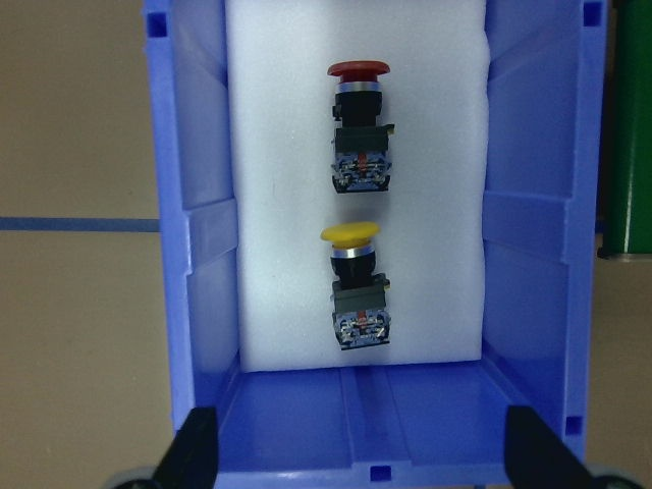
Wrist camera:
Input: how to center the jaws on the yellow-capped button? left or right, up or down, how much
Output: 0.0 cm to the left, 5.1 cm up
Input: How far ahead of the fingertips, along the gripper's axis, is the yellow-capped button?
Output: 11.7 cm
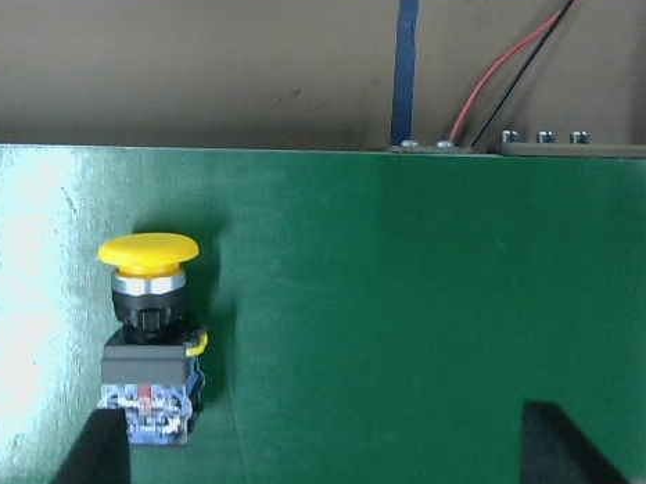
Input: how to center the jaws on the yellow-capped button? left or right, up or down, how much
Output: 6.3 cm to the left, 2.1 cm up
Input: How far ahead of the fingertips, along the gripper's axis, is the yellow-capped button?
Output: 9.4 cm
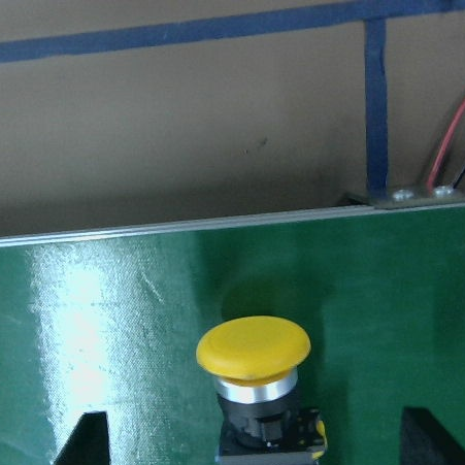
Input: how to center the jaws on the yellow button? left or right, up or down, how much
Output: 0.1 cm to the right, 2.1 cm up
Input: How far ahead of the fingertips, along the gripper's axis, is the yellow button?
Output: 1.2 cm
